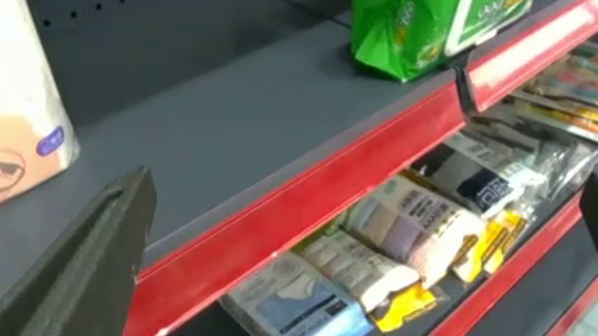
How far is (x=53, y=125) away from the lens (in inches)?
13.79

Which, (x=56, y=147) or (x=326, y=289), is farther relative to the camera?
(x=326, y=289)

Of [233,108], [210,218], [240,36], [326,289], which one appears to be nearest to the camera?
[210,218]

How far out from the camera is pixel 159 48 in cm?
50.7

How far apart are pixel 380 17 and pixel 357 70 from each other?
0.05 m

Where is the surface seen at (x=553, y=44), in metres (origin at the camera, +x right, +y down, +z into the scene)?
(0.235, -0.114, 0.512)

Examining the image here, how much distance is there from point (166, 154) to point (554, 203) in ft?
2.40

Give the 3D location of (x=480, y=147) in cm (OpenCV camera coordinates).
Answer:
(28.5, -3.1, 86.8)

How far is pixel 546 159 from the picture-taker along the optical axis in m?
0.90

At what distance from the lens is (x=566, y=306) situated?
1145 millimetres

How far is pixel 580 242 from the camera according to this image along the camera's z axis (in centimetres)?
127.0

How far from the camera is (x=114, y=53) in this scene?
50.2cm

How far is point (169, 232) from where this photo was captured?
31.2 centimetres

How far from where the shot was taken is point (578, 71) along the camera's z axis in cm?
115.7

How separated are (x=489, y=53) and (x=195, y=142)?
250 millimetres

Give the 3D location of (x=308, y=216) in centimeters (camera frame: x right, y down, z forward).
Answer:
(0.6, 3.3, 36.5)

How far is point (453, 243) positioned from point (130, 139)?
1.688 ft

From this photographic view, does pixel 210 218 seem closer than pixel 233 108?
Yes

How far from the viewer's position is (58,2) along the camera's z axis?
1.712ft

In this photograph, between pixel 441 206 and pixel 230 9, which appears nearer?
pixel 230 9

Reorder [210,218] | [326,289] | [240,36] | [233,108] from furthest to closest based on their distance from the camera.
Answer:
[326,289]
[240,36]
[233,108]
[210,218]

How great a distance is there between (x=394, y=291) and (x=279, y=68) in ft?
1.32

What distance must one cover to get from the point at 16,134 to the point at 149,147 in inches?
3.18
